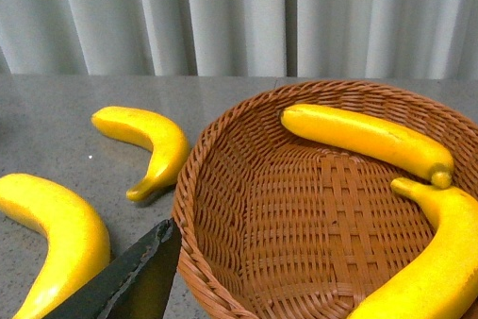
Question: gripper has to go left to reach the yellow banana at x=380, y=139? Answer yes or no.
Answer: no

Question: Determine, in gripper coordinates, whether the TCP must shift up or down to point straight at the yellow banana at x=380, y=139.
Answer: down

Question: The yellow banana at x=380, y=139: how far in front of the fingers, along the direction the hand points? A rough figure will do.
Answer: 24 cm

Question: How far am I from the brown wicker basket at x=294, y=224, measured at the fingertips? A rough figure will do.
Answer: 22 cm

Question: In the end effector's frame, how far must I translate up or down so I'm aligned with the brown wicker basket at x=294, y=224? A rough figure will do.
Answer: down 15 cm

